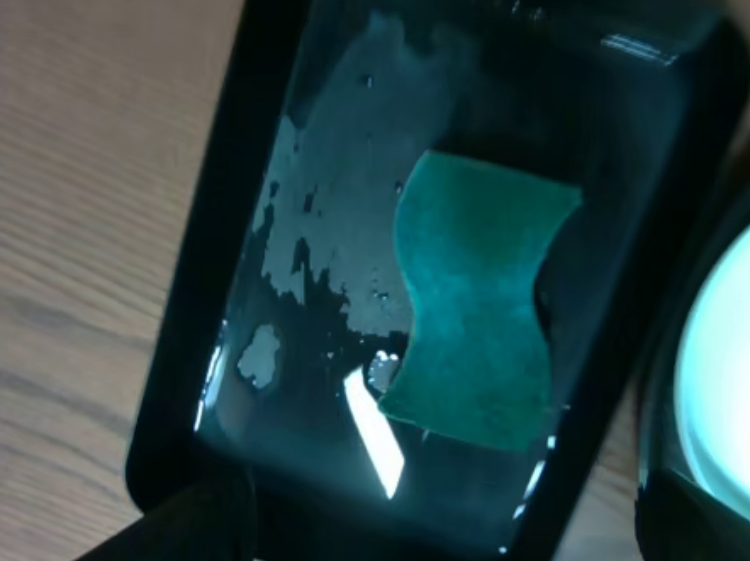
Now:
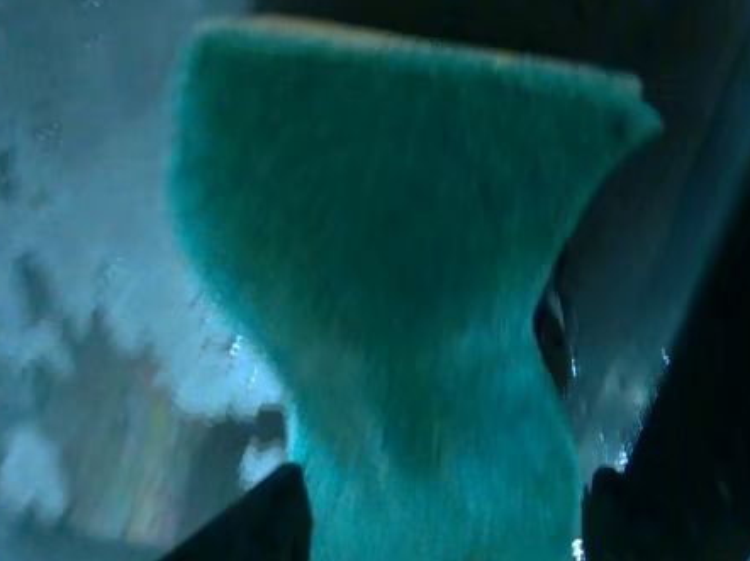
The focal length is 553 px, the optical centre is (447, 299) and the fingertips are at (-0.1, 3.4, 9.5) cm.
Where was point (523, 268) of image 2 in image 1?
[529, 256]
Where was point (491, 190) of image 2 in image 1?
[519, 222]
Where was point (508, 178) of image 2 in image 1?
[525, 218]
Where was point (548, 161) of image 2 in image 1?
[540, 218]
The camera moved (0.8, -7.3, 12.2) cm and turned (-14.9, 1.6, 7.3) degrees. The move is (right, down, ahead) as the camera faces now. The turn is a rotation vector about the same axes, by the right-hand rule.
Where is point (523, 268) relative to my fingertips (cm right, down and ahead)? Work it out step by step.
In image 1: (529, 256)
Lens distortion: small
Corrected for the turn = (529, 256) rotated by (14.9, -1.6, -7.3) degrees = (502, 96)
Disparity in y = 96 - 268 = -172 px
Pixels from centre = 96 - 299 = -203 px
Depth = (focal length × move down - pixels from centre × move ahead) / disparity = (553 × (-7.3) - (-203) × 12.2) / (-172) = (-4036.9 - (-2476.6)) / (-172) = -1560.3 / (-172) = 9.1 cm
Right of the camera = (x - centre x) × depth / focal length = (523 - 447) × 9.1 / 553 = 1.3 cm
Down from the camera = (y - centre y) × depth / focal length = (268 - 299) × 9.1 / 553 = -0.5 cm
Offset = (right, down, depth) - fingertips = (1.3, -0.5, 9.1) - (-0.1, 3.4, 9.5) = (1.4, -3.9, -0.4) cm
Between the fingers? no
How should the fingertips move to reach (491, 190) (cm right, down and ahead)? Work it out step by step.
In image 1: (519, 222)
Lens distortion: small
Corrected for the turn = (519, 222) rotated by (14.9, -1.6, -7.3) degrees = (487, 59)
Disparity in y = 59 - 190 = -131 px
Pixels from centre = 59 - 299 = -240 px
Depth = (focal length × move down - pixels from centre × move ahead) / disparity = (553 × (-7.3) - (-240) × 12.2) / (-131) = (-4036.9 - (-2928)) / (-131) = -1108.9 / (-131) = 8.5 cm
Right of the camera = (x - centre x) × depth / focal length = (491 - 447) × 8.5 / 553 = 0.7 cm
Down from the camera = (y - centre y) × depth / focal length = (190 - 299) × 8.5 / 553 = -1.7 cm
Offset = (right, down, depth) - fingertips = (0.7, -1.7, 8.5) - (-0.1, 3.4, 9.5) = (0.8, -5.1, -1.0) cm
Between the fingers? no
